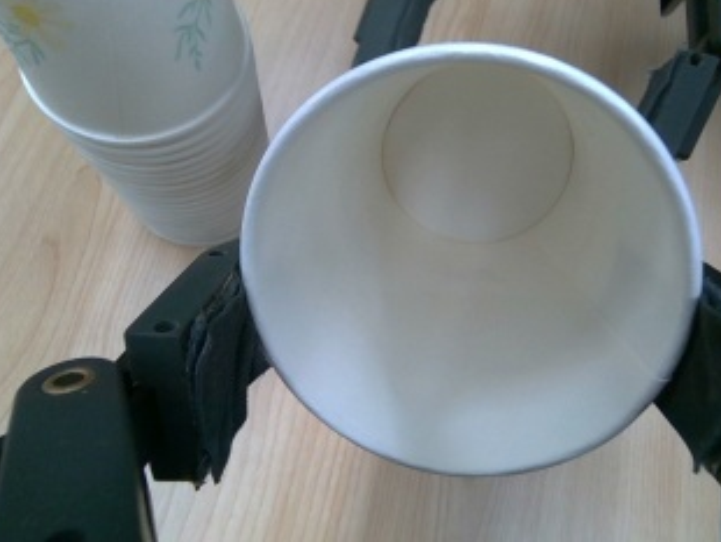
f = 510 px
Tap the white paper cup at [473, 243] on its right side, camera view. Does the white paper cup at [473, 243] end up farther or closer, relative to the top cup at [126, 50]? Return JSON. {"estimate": "closer"}
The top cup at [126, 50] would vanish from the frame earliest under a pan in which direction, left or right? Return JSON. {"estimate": "right"}
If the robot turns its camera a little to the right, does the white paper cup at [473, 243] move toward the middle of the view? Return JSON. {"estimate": "yes"}
